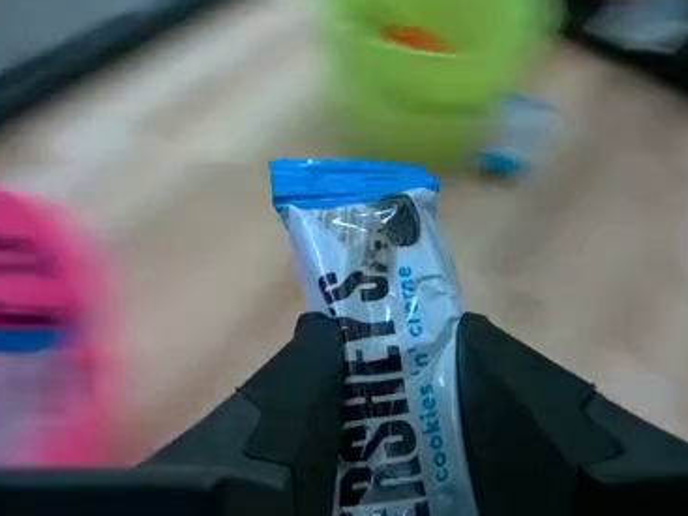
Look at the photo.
1. Ranking the spot at pixel [585, 23] and the slim blue-and-white wrapped candy bar at [375, 361] by distance from the camera, which comes out farther?
Probably the spot at pixel [585, 23].
2. Ranking the spot at pixel [297, 169] and the spot at pixel [467, 171] by distance from the camera, which comes out farther?
Probably the spot at pixel [467, 171].
3. Ranking the spot at pixel [486, 199] and the spot at pixel [205, 441] by distance from the camera, which comes out farther?
Probably the spot at pixel [486, 199].
4. Guess how far the spot at pixel [672, 314] is from the lens.
It's 391 mm away.
